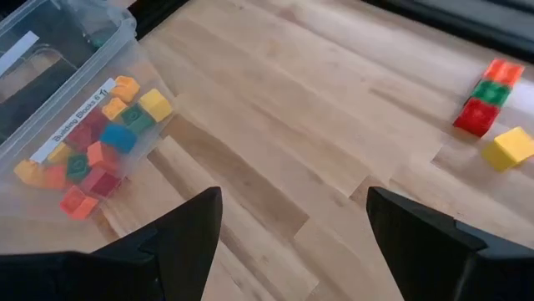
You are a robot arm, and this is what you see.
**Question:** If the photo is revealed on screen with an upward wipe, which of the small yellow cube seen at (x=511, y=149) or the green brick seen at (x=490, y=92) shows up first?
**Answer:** the small yellow cube

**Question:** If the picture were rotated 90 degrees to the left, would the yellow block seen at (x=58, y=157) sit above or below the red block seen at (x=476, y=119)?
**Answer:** below

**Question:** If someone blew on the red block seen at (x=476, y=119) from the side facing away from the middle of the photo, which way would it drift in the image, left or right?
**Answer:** left

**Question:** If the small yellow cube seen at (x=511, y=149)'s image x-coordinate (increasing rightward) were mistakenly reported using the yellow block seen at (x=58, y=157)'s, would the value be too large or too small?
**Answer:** too small

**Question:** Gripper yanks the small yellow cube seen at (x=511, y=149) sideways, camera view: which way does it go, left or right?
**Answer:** left

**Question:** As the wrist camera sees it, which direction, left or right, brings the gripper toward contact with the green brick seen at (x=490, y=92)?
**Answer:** right

